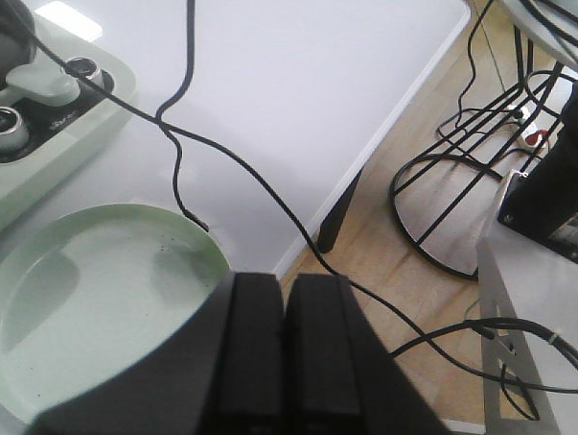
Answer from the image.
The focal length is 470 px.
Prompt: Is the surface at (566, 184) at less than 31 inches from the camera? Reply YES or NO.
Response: YES.

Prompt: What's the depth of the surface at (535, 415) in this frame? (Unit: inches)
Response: 19.4

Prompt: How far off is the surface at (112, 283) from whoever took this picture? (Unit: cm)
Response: 38.5

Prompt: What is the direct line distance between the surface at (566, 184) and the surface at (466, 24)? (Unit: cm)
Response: 38.8

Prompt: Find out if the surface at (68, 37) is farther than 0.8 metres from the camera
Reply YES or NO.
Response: NO.

